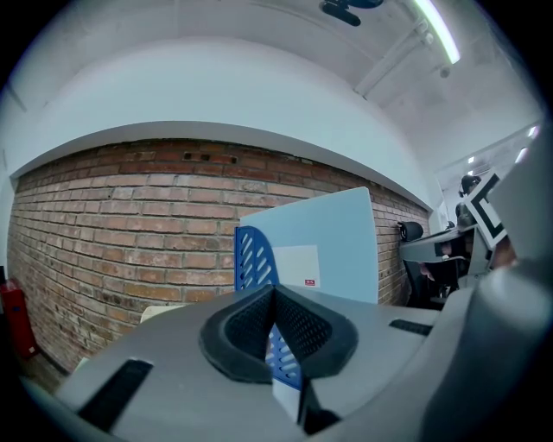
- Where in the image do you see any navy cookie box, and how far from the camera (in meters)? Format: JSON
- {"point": null, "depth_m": null}
- What depth does the camera see the folder seen at (321, 246) at? Measure in meters. Format: JSON
- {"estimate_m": 0.155}
- Guess how far the spot at (345, 266) is from the lens. Measure in meters. Format: JSON
- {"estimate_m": 0.136}
